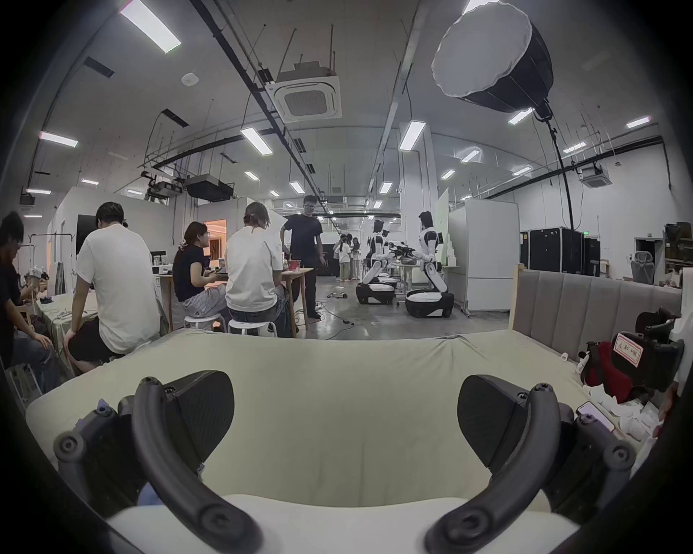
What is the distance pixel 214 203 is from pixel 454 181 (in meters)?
8.717

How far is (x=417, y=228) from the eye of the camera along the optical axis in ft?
18.098

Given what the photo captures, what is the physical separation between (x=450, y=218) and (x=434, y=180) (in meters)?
2.710

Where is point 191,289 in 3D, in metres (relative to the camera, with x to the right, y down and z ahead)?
(-1.129, 0.088, 1.210)

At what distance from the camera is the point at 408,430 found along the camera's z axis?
386 millimetres

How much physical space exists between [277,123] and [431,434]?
17.408 feet

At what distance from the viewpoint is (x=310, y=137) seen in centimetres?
570.9

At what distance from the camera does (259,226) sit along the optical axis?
1.327 m

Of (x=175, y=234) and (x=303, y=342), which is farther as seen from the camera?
(x=175, y=234)

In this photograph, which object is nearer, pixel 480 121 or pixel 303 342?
pixel 303 342

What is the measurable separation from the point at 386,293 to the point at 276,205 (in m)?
6.094

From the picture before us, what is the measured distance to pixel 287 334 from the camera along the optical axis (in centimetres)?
175.0

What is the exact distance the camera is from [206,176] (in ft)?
15.828

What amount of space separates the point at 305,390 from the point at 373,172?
751.5cm

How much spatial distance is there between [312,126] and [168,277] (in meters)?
5.914

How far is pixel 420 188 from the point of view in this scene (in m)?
5.422

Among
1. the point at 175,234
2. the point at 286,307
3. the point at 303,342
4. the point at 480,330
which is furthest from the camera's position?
the point at 175,234

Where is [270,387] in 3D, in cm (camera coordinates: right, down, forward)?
(-24.3, 34.8, 56.4)

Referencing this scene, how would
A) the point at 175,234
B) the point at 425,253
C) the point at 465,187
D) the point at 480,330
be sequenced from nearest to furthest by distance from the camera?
the point at 480,330, the point at 425,253, the point at 175,234, the point at 465,187

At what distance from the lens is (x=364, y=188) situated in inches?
306.80

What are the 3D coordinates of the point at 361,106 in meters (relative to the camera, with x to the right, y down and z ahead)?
(0.362, -4.436, 4.107)

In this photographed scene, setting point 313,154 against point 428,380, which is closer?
point 428,380

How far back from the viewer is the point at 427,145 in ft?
16.904
